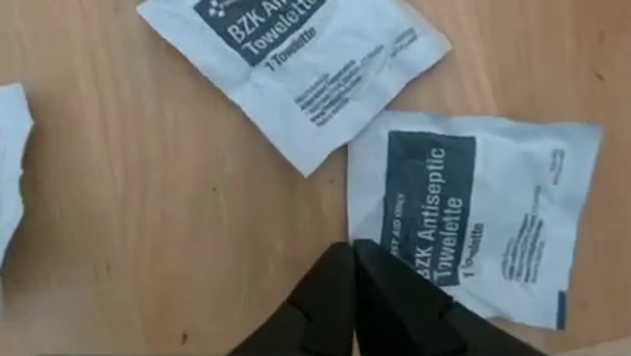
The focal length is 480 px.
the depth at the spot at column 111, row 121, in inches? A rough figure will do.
About 4 in.
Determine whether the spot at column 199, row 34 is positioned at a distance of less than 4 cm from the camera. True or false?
False.
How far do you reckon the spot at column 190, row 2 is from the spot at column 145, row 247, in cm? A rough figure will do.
Roughly 6 cm in a straight line.
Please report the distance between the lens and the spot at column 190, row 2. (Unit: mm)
That's 109 mm.
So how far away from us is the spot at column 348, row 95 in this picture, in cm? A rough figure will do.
Close to 11 cm.
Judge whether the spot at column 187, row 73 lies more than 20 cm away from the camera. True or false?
False.
